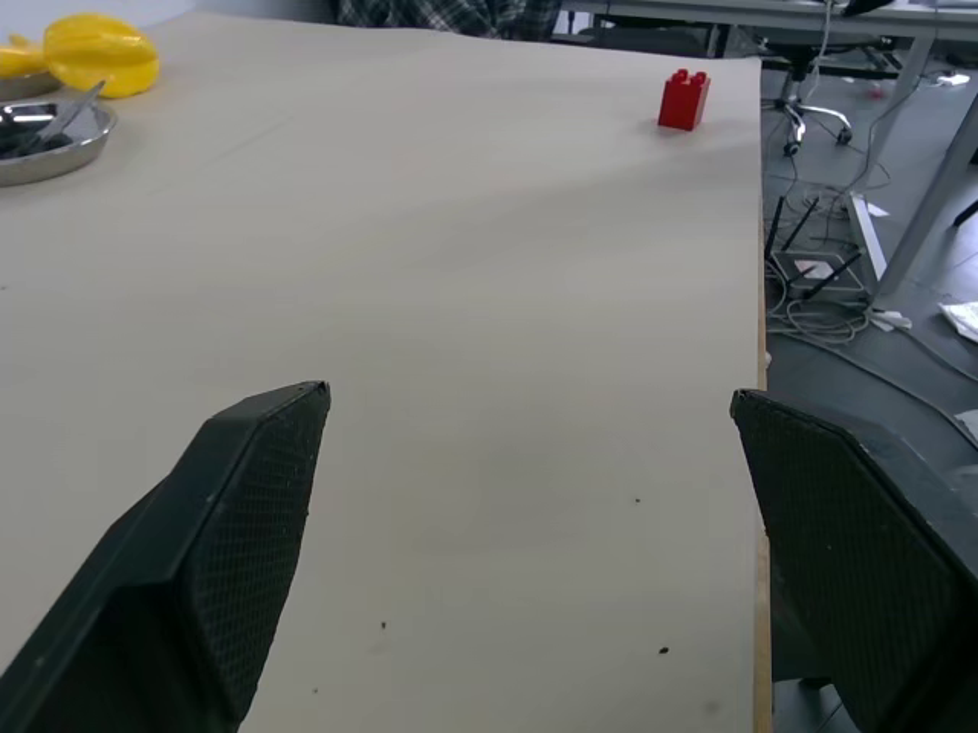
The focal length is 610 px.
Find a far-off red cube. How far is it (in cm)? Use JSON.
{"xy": [685, 100], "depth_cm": 51.1}
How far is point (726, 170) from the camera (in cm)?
45.8
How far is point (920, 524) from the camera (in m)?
0.061
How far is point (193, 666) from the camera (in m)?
0.061
